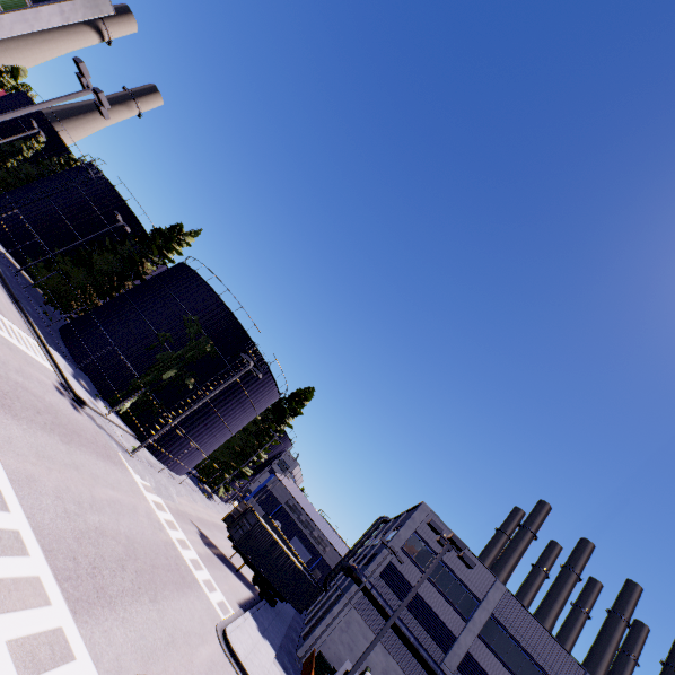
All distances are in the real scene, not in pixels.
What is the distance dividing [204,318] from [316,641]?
2641cm

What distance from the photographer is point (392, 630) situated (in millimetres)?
28603

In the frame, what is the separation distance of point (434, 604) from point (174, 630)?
2356 cm

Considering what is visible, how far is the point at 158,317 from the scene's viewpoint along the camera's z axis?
31.6m

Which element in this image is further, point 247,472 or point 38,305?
point 247,472

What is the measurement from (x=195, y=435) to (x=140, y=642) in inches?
893

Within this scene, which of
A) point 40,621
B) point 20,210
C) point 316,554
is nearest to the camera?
point 40,621

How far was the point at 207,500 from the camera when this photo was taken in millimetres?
40001

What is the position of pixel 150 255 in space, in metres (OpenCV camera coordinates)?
(-19.61, -8.65, 37.84)

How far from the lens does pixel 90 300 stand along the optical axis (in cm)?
3557

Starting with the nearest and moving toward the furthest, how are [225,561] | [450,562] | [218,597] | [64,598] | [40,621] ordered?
[40,621]
[64,598]
[218,597]
[225,561]
[450,562]

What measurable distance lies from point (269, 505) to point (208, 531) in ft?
160

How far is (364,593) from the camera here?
1132 inches

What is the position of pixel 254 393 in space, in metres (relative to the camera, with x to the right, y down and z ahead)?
(-8.17, 5.40, 35.60)

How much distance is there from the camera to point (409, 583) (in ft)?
99.1

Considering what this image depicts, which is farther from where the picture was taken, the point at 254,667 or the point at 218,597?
the point at 218,597

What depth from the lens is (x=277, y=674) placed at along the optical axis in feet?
64.9

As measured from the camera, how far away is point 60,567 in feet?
34.0

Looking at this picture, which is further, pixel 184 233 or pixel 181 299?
pixel 184 233

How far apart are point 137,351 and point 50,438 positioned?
51.1ft

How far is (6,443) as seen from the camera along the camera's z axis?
40.3ft

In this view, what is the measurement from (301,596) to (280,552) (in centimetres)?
558

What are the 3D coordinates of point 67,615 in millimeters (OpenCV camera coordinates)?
(-6820, 6990, 9307)
